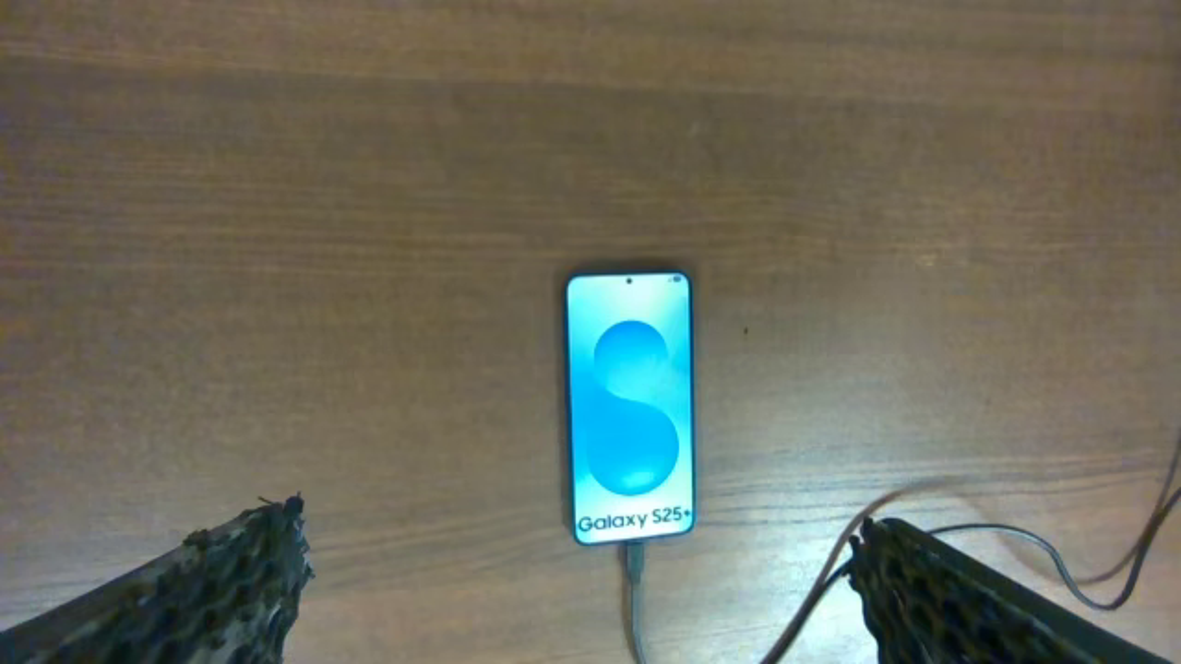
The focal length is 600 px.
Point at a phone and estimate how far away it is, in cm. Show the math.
Location: (630, 310)
Edges: (627, 274), (634, 540)
Size in the image = sqrt((634 - 627)^2 + (540 - 274)^2) = 266 px
Real size ≈ 15.6 cm
Depth = focal length * real size / size in the image = 600 * 15.6 / 266 = 35.2 cm
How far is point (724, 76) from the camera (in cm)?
35.4
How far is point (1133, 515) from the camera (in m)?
0.45
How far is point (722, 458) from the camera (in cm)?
37.3
